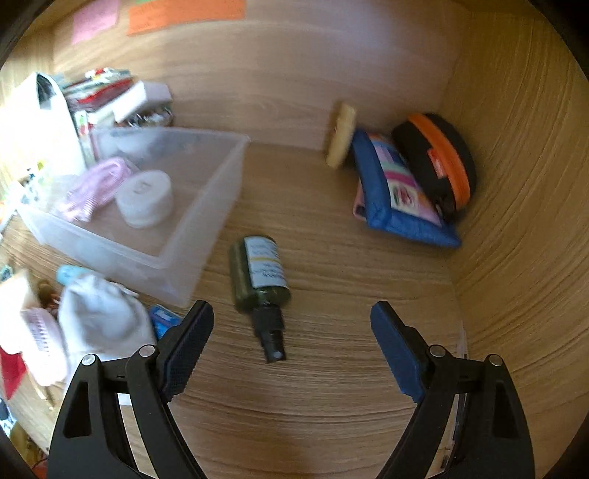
- range to point (266, 79) (centimeters): 27
- farther-by point (426, 252) vs point (194, 297) (centimeters): 7
- sensor-to-point (424, 235) distance (centimeters): 20
- distance from camera to point (450, 84) (centimeters): 21
- distance from camera to point (270, 76) (centimeters): 26
- point (412, 262) camera range (centimeters): 23
- point-to-point distance point (412, 262)–point (266, 79) (centimeters): 32
